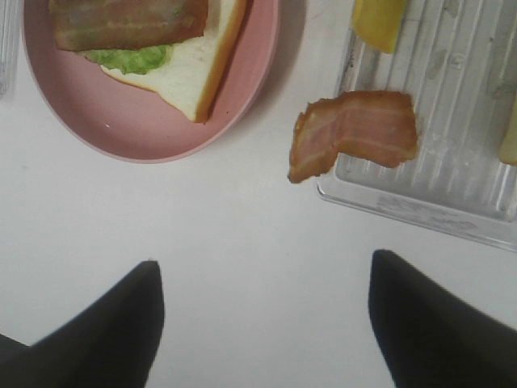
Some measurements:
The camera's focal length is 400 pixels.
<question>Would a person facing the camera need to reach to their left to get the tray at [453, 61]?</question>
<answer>yes</answer>
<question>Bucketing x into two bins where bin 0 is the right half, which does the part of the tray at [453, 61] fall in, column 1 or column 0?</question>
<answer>column 0</answer>
